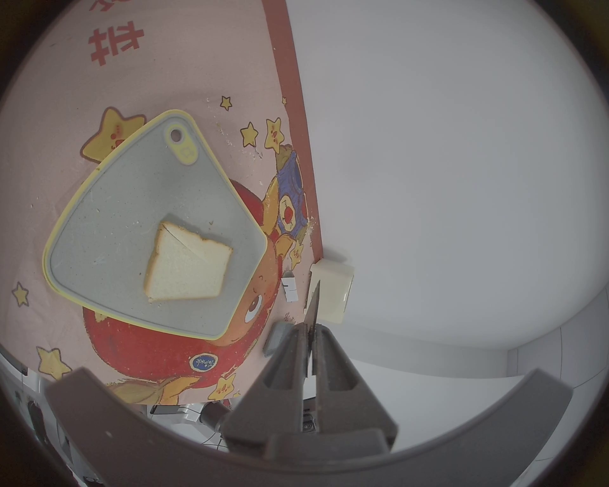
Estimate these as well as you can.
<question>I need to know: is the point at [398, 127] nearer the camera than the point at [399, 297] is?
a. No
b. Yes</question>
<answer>b</answer>
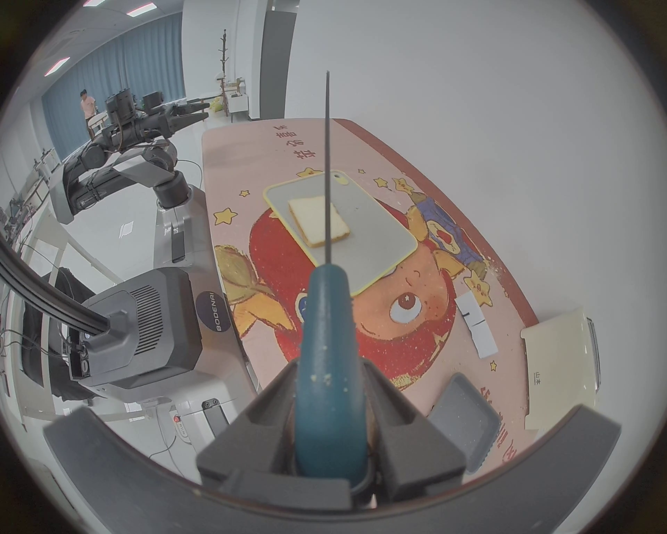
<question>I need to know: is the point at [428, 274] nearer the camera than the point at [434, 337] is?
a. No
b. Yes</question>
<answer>a</answer>
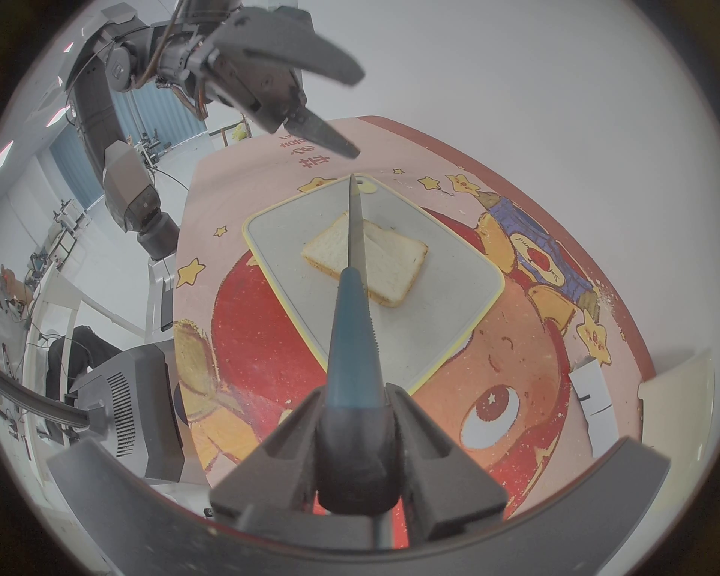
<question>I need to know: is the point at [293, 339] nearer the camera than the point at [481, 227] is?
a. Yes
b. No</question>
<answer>a</answer>
